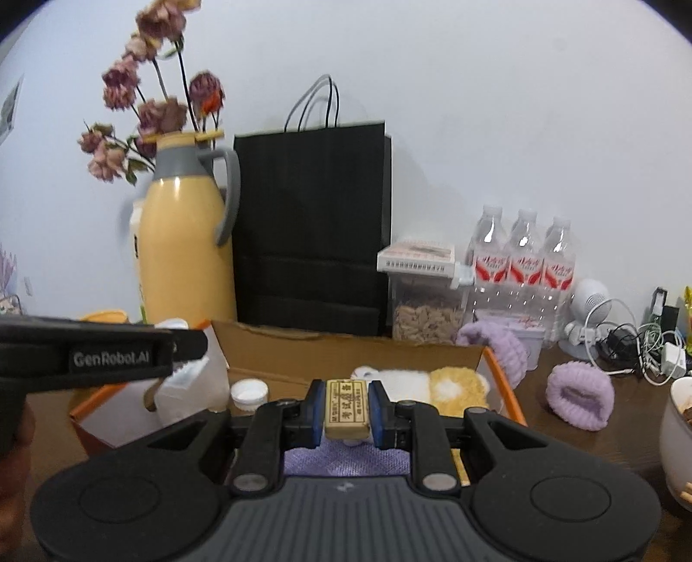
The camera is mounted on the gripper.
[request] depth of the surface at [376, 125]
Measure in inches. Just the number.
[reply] 14.8
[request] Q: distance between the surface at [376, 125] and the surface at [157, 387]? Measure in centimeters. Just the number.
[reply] 40.8
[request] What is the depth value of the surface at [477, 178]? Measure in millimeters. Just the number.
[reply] 476
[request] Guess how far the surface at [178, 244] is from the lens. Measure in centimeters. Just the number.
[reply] 35.4
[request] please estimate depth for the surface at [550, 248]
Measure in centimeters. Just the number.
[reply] 45.2
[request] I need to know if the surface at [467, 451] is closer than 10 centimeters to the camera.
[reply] Yes.
